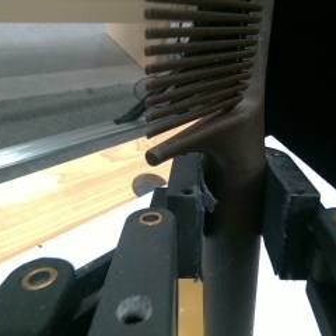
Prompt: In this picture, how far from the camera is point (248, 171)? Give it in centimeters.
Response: about 8.7 cm

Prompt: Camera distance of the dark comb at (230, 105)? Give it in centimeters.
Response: about 8.2 cm

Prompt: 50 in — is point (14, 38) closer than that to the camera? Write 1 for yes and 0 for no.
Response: 0

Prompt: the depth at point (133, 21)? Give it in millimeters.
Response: about 1780 mm

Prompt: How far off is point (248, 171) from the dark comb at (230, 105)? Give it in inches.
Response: about 0.8 in

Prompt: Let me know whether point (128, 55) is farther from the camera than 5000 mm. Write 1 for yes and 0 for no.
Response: 0

